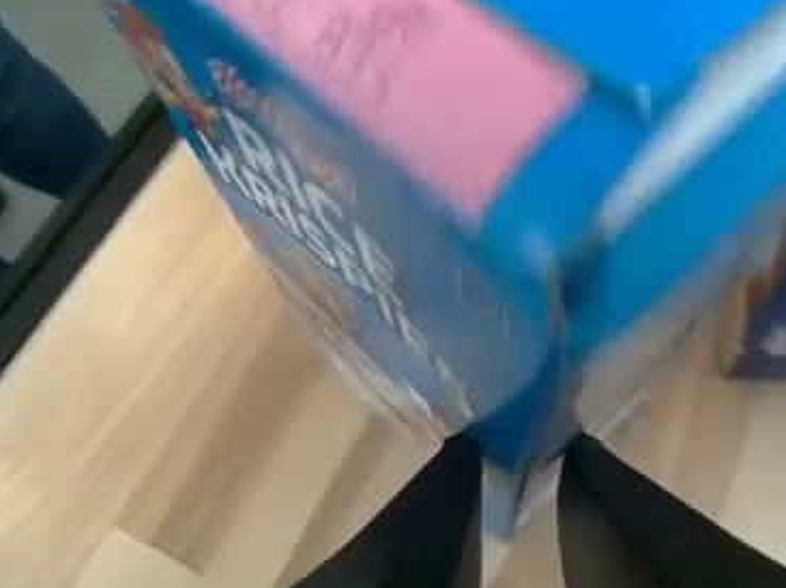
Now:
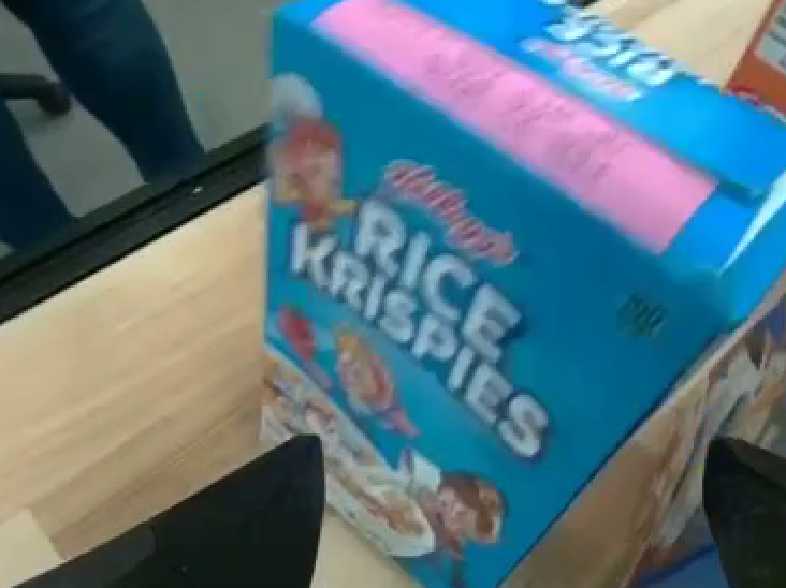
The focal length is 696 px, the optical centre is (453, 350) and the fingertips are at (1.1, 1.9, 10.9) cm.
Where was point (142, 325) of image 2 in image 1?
[142, 310]
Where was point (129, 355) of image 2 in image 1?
[142, 342]
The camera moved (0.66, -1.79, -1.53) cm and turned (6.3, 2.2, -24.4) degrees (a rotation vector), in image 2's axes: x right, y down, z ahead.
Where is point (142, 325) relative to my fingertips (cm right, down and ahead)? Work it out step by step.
Same point in image 1: (142, 310)
Lens distortion: small
Without the rotation = (142, 310) rotated by (-6.3, -2.2, 24.4) degrees = (142, 253)
Shift in y = 253 - 325 = -72 px
Pixels from centre = 253 - 350 = -97 px
Depth = (focal length * move down - pixels from centre * move ahead) / shift = (696 * (-1.79) - (-97) * (-1.53)) / (-72) = (-1245.84 - 148.41) / (-72) = -1394.25 / (-72) = 19.4 cm
Right of the camera = (x - centre x) * depth / focal length = (142 - 453) * 19.4 / 696 = -8.7 cm
Down from the camera = (y - centre y) * depth / focal length = (325 - 350) * 19.4 / 696 = -0.7 cm
From the fingertips = (right, down, depth) - fingertips = (-8.7, -0.7, 19.4) - (1.1, 1.9, 10.9) = (-9.8, -2.6, 8.5) cm
Between the fingers? no
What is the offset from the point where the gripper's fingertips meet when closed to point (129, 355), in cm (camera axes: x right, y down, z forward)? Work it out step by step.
Same point in image 1: (142, 342)
Lens distortion: small
Without the rotation = (142, 342) rotated by (-6.3, -2.2, 24.4) degrees = (128, 282)
Shift in y = 282 - 355 = -73 px
Pixels from centre = 282 - 350 = -68 px
Depth = (focal length * move down - pixels from centre * move ahead) / shift = (696 * (-1.79) - (-68) * (-1.53)) / (-73) = (-1245.84 - 104.04) / (-73) = -1349.88 / (-73) = 18.5 cm
Right of the camera = (x - centre x) * depth / focal length = (129 - 453) * 18.5 / 696 = -8.6 cm
Down from the camera = (y - centre y) * depth / focal length = (355 - 350) * 18.5 / 696 = 0.1 cm
From the fingertips = (right, down, depth) - fingertips = (-8.6, 0.1, 18.5) - (1.1, 1.9, 10.9) = (-9.7, -1.8, 7.6) cm
Between the fingers? no
